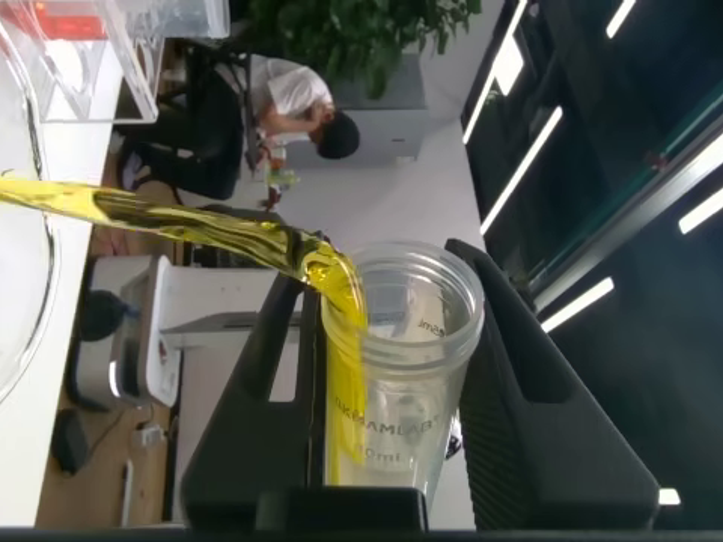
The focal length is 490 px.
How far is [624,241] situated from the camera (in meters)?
4.020

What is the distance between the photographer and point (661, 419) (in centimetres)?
380.3

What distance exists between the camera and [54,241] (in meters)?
0.312

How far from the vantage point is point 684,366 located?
11.832 feet

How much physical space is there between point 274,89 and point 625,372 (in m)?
3.713

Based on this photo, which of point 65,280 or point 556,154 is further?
point 556,154

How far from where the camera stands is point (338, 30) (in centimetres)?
264.2

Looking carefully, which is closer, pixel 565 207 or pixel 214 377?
pixel 214 377

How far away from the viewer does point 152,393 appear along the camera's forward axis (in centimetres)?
177.6

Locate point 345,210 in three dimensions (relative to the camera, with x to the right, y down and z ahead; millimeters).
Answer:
(-121, -455, 3669)

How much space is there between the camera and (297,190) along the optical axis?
12.200 ft

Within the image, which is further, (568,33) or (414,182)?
(568,33)

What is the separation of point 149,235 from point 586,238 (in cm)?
331.6

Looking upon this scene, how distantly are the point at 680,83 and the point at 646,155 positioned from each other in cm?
61.4

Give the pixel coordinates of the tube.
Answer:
(389, 383)

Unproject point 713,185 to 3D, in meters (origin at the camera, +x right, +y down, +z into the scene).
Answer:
(2.321, -0.561, 3.266)

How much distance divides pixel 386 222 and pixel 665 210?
2045mm

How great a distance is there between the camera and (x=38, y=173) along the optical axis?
0.296 m
